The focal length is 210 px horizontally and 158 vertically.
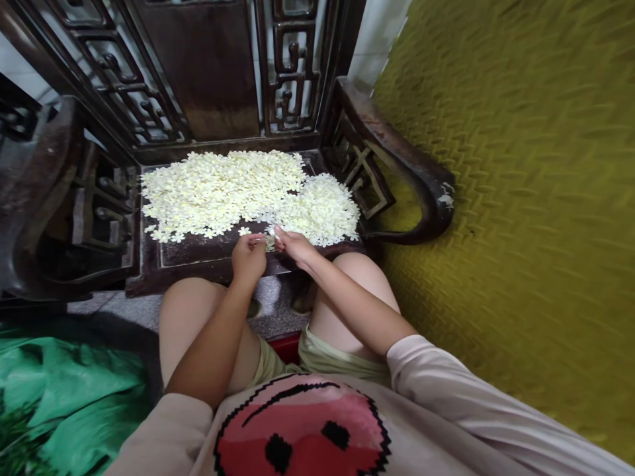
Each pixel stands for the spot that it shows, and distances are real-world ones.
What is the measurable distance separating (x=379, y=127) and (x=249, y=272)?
43.3 cm

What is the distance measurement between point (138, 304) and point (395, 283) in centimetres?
88.7

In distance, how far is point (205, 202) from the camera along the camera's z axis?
462 millimetres

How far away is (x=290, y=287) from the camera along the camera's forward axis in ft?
2.648

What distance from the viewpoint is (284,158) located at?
1.999ft

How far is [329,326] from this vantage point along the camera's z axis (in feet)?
1.243

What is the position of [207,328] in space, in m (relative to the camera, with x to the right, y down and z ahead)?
(-0.146, 0.161, 0.257)

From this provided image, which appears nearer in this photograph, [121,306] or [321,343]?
[321,343]

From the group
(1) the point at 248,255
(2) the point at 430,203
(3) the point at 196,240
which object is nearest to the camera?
(1) the point at 248,255

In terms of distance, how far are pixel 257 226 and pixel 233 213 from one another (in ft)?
0.249

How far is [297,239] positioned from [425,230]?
8.16 inches

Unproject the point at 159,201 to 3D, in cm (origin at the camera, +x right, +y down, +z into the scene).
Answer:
(-41.3, -12.5, 48.3)

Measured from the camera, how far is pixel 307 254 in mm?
353

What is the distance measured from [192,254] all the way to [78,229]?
0.716ft

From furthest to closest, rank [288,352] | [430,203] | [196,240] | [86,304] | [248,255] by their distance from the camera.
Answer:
[86,304] > [196,240] > [288,352] > [430,203] > [248,255]

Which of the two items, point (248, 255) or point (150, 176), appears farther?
point (150, 176)

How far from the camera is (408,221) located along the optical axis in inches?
19.10

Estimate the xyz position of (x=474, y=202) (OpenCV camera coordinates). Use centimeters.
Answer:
(21.4, -6.5, 33.4)

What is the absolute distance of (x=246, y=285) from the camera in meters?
0.294

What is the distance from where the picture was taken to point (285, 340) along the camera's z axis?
1.554ft

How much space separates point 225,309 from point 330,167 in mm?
565

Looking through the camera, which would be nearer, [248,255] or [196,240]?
[248,255]

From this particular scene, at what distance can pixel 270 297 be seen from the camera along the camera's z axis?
2.552ft
